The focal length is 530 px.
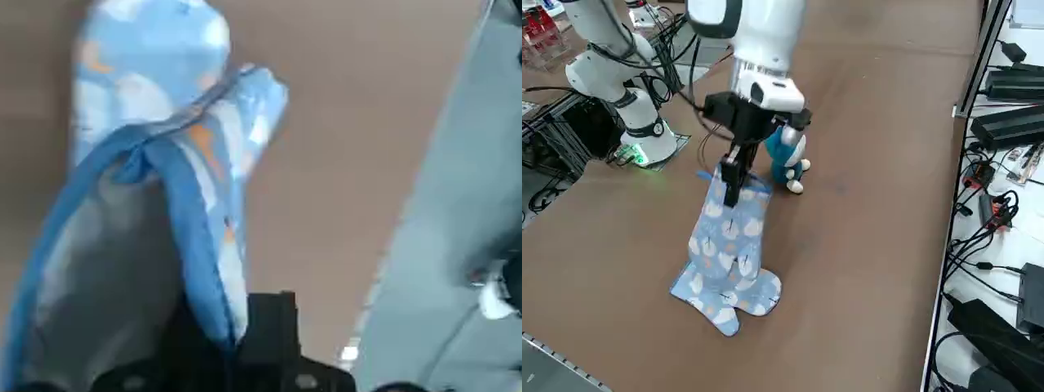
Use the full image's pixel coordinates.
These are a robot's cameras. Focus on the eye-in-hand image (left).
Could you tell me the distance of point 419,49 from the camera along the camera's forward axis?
50.0cm

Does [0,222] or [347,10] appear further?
[347,10]

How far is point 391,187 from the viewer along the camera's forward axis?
1.868 feet

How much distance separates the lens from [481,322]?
7.191 feet

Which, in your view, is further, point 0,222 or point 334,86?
point 334,86

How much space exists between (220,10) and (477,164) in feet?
4.920

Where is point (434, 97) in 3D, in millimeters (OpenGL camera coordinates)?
(178, 102, -534)

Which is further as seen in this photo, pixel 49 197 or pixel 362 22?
pixel 362 22

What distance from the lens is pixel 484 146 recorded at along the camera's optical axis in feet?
5.525

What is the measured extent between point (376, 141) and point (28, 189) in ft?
1.062

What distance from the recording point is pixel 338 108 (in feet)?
1.622

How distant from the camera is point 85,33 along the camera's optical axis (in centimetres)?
36.1

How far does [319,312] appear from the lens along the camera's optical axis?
61.3 centimetres

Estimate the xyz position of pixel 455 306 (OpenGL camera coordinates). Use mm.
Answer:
(758, -429, -2074)

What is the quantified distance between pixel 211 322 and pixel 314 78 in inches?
14.84

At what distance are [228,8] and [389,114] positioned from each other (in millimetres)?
202

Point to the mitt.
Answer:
[110, 265]

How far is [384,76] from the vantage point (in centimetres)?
49.8
